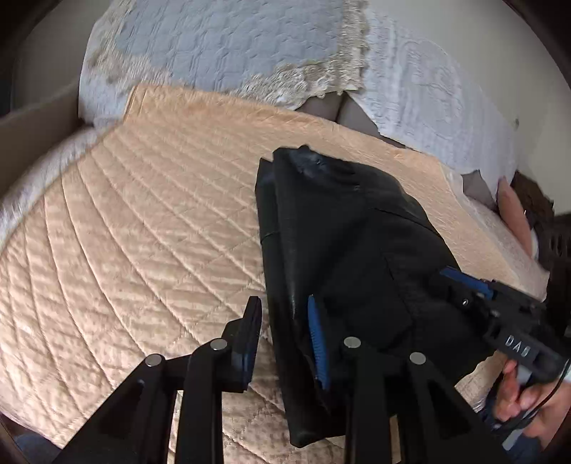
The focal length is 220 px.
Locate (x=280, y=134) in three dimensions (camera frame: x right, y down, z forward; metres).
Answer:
(-0.004, -0.228, 0.418)

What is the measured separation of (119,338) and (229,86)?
498 millimetres

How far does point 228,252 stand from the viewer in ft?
0.547

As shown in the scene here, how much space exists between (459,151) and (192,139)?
0.875m

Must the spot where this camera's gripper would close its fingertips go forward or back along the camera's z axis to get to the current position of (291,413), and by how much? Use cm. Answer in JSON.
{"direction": "back", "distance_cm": 3.9}

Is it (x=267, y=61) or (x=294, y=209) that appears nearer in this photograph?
(x=294, y=209)

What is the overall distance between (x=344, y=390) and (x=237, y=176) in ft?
0.816

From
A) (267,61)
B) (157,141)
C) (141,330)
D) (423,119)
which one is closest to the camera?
(141,330)

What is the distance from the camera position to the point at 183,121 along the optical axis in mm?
358

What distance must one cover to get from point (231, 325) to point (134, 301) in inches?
2.99

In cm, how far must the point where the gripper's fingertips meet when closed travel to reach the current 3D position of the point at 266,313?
1.6

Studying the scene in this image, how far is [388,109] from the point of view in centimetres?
47.8

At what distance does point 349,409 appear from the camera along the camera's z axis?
1.92 inches

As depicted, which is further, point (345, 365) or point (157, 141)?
point (157, 141)

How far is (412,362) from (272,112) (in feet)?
1.649

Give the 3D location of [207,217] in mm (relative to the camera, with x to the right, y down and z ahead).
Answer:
(-68, -24, 190)

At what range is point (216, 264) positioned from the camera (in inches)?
6.12

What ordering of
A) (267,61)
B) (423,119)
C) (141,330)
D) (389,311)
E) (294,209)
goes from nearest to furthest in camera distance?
(141,330) → (389,311) → (294,209) → (267,61) → (423,119)

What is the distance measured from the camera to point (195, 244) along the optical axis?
0.163 meters

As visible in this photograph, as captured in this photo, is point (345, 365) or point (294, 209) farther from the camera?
point (294, 209)

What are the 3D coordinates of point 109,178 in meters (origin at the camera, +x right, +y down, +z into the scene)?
(-0.205, -0.077, 0.192)

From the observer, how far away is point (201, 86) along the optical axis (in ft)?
1.215

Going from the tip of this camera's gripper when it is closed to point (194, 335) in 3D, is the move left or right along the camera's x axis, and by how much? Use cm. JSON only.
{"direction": "left", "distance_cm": 5.1}

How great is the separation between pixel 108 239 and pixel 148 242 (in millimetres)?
39

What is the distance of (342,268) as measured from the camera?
0.147 meters

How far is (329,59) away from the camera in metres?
0.384

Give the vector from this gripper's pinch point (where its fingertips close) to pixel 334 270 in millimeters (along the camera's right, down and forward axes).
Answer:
(36, -17, 15)
